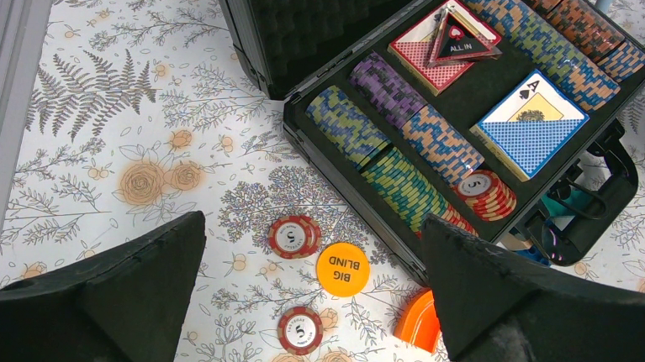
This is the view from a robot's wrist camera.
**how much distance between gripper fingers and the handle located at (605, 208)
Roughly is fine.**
about 320mm

